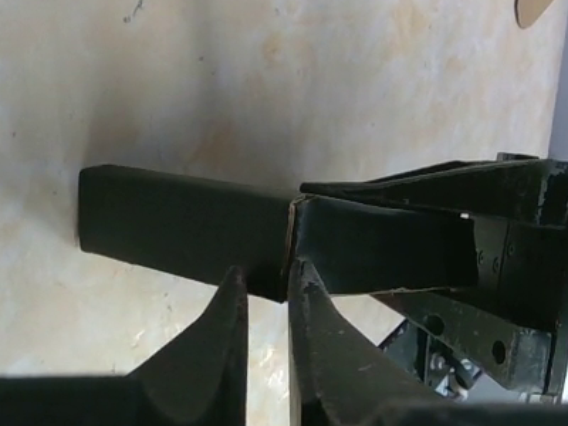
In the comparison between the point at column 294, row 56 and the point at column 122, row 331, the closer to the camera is the point at column 122, row 331.
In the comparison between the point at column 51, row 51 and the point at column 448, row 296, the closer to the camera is the point at column 51, row 51.
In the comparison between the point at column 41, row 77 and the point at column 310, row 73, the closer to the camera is the point at column 41, row 77.
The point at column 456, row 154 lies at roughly 45.7 cm from the camera.
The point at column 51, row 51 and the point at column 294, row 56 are 12.0 cm apart.
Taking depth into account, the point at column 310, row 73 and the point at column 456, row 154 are 21.4 cm apart.
